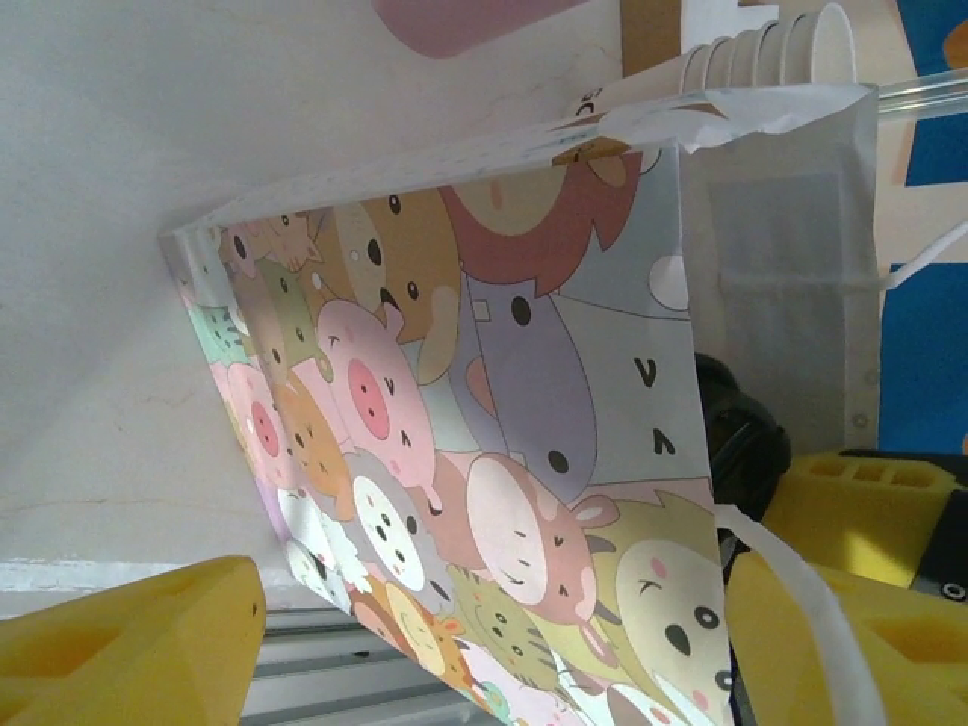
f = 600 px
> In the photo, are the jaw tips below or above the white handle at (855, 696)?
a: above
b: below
a
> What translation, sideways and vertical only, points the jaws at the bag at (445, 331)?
Left: 1.2 centimeters / up: 1.5 centimeters.
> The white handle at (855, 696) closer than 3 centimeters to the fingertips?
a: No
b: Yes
a
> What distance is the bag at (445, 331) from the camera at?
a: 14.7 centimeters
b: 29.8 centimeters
a
